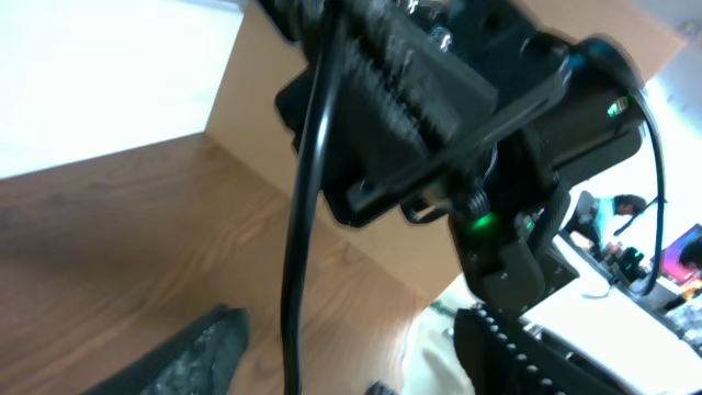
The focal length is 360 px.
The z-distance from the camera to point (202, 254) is 0.700 m.
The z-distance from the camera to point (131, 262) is 0.607 m.
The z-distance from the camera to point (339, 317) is 0.761 m.
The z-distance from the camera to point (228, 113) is 0.979 m.
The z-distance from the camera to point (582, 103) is 0.170 m.
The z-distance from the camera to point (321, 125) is 0.082 m.
